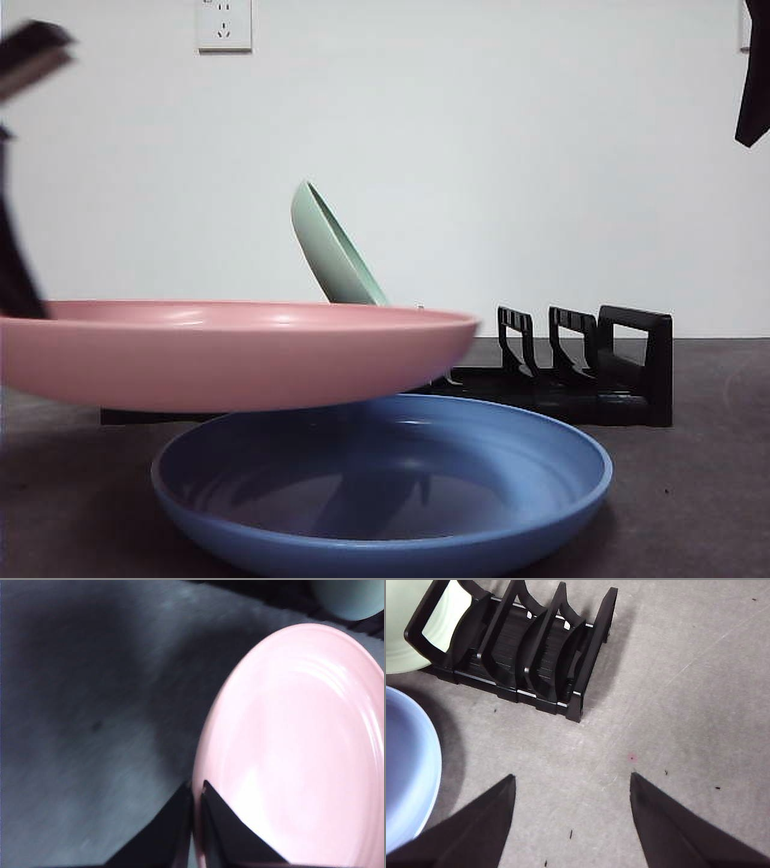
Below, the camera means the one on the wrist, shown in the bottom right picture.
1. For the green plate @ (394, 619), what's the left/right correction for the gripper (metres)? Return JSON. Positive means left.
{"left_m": 0.199}
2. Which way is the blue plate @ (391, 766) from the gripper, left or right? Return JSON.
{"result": "left"}
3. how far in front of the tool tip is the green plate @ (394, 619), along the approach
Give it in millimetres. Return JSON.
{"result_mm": 237}
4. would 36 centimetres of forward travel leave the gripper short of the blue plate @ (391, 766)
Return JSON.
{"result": false}
